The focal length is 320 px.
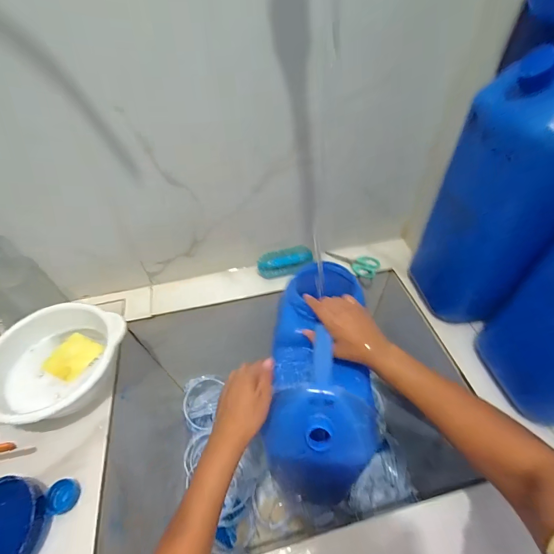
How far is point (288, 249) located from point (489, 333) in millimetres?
392

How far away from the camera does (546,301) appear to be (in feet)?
1.351

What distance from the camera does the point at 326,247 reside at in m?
0.725

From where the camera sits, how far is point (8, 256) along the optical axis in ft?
1.773

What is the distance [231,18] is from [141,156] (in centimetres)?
22.9

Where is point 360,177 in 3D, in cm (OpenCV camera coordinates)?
(16.9, -20.1, 64.0)

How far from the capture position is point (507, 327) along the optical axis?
1.594ft

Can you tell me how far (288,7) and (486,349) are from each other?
59.1 centimetres

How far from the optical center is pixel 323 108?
22.82 inches

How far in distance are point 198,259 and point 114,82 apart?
33.5 cm

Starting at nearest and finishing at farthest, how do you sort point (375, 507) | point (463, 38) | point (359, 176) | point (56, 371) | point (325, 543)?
point (325, 543), point (463, 38), point (56, 371), point (359, 176), point (375, 507)

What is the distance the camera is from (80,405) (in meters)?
0.552

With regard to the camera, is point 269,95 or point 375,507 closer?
point 269,95

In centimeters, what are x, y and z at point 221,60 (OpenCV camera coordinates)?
(-7.9, -30.8, 45.0)

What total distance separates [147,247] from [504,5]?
65.8 centimetres

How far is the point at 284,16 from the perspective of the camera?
16.30 inches

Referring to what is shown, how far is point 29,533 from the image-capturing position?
1.310 ft

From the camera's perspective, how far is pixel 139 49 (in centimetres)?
42.3

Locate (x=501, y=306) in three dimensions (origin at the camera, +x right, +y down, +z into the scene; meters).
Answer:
(0.348, 0.046, 0.491)

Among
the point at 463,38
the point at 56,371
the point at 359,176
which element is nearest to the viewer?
the point at 463,38

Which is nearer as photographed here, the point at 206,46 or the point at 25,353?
the point at 206,46

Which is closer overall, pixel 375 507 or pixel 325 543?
pixel 325 543

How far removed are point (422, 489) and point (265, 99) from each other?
90.1cm
